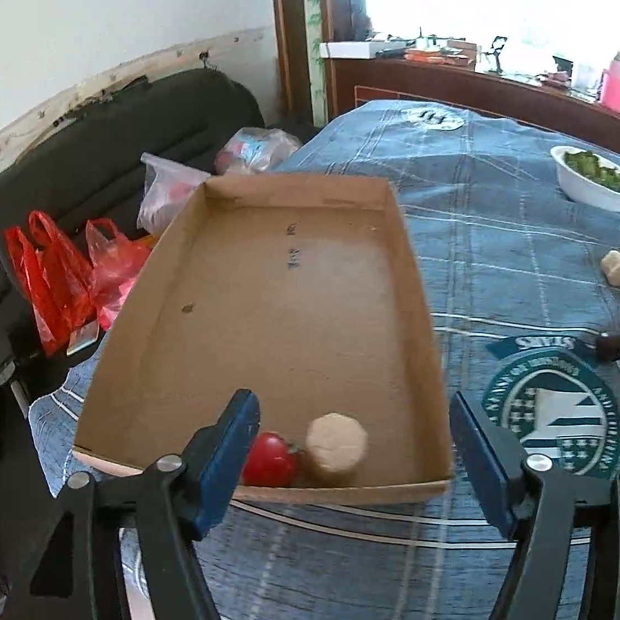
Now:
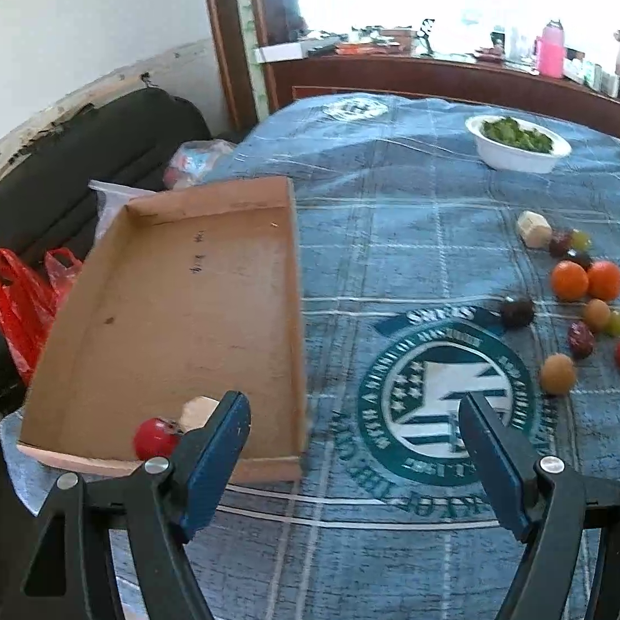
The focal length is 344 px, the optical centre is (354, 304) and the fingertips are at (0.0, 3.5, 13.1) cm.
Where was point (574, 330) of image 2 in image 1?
out of view
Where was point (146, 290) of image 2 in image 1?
[230, 280]
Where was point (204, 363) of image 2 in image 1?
[311, 369]
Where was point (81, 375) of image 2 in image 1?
[152, 368]
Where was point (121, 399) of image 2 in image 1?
[208, 402]
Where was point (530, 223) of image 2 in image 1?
[616, 262]
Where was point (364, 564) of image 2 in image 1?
[488, 583]
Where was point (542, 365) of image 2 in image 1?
out of view
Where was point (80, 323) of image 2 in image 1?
[152, 307]
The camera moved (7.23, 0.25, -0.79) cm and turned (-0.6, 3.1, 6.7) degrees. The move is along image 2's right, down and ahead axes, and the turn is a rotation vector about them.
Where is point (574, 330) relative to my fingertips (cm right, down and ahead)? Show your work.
Same point in image 1: out of view, so can't triangulate
Depth ≈ 21.7 cm
Right of the camera ≈ 16.3 cm
Down from the camera ≈ 1.9 cm
From the fingertips = (right, down, depth) - fingertips = (16.3, 1.9, 21.7) - (0.0, 3.5, 13.1) = (16.3, -1.6, 8.6) cm
Between the fingers? no
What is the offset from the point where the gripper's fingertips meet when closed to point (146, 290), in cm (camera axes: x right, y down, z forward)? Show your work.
Same point in image 1: (230, 280)
Lens distortion: too large to triangulate
Depth ≈ 27.2 cm
Right of the camera ≈ -19.0 cm
Down from the camera ≈ -1.3 cm
From the fingertips = (right, down, depth) - fingertips = (-19.0, -1.3, 27.2) - (0.0, 3.5, 13.1) = (-19.0, -4.8, 14.1) cm
Between the fingers? no
